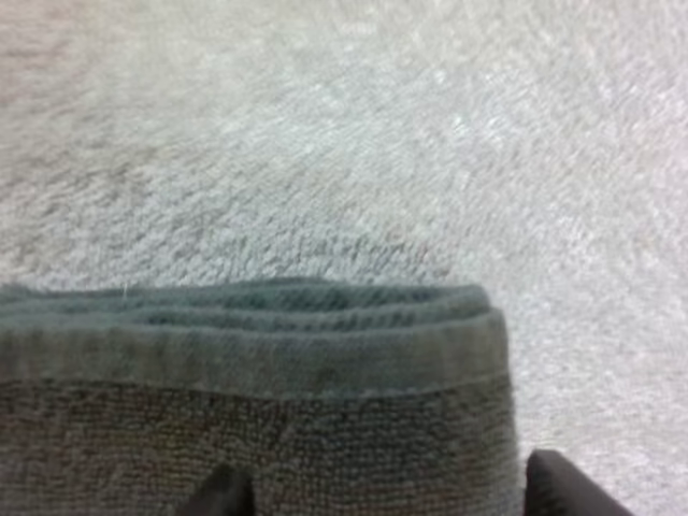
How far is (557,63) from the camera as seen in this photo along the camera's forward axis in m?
0.180

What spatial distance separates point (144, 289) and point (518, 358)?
10.7 centimetres

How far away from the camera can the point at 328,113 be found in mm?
176

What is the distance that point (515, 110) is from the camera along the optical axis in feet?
0.593

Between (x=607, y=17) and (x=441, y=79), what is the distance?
0.159ft

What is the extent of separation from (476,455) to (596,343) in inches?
3.67

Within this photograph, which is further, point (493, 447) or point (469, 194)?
point (469, 194)

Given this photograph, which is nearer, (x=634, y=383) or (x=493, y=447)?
(x=493, y=447)

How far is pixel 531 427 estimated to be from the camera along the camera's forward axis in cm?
19.4

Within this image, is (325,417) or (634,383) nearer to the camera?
(325,417)

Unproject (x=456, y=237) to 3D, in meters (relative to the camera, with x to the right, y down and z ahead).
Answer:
(0.028, -0.009, 0.185)

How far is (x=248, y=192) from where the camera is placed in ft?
0.580

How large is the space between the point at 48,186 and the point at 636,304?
16.7 centimetres

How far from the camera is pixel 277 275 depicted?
0.590ft

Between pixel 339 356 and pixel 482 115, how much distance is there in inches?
3.69

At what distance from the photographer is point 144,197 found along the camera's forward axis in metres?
0.174

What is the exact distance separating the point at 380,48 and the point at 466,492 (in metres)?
0.115

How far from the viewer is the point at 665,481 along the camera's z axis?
202 millimetres

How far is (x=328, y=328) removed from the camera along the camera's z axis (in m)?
0.121

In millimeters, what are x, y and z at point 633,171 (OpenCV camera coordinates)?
(78, -28, 187)

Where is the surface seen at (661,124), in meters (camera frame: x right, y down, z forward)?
(0.085, -0.041, 0.186)
